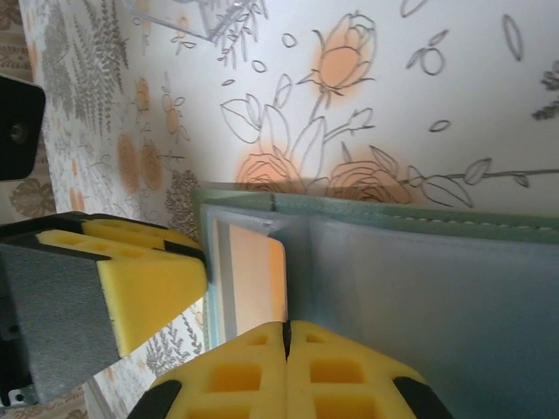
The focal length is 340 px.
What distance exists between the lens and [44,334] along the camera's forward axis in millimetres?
117

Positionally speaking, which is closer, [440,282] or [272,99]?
[440,282]

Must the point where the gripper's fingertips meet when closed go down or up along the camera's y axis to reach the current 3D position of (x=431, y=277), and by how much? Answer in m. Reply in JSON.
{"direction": "up", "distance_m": 0.021}

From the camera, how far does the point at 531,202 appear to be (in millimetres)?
62

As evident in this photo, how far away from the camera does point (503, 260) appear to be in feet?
0.209

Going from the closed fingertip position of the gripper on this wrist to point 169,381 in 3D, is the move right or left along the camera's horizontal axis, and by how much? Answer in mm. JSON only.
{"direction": "left", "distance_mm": 22}

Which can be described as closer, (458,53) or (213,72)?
(458,53)

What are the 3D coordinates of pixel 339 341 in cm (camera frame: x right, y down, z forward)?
(1.3, 3.0, 7.7)

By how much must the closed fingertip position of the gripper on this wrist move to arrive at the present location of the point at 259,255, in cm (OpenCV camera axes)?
(-0.9, -2.0, 2.5)

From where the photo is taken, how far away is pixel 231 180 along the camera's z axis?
13.6cm

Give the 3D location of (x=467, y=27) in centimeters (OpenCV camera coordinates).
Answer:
(3.6, -3.5, 6.5)

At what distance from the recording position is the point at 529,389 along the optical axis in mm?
62

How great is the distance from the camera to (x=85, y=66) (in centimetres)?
26.6

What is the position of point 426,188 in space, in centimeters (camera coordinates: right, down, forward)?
(3.3, -0.5, 7.7)

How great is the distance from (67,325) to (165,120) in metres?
0.102

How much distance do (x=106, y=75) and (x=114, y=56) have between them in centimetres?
2.3

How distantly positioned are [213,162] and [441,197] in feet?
0.315

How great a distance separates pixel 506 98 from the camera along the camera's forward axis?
0.205 feet

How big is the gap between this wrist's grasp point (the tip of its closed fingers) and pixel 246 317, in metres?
0.042

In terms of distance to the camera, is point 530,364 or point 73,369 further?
point 73,369

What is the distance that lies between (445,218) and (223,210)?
0.281ft

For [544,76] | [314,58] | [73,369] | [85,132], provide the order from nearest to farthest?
1. [544,76]
2. [314,58]
3. [73,369]
4. [85,132]

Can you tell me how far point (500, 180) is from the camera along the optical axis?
0.065 m

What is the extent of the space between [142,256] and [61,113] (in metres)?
0.320

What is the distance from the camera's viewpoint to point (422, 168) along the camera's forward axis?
0.077m

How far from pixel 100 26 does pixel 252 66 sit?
17.2 centimetres

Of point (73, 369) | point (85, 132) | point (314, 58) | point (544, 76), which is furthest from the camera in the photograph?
point (85, 132)
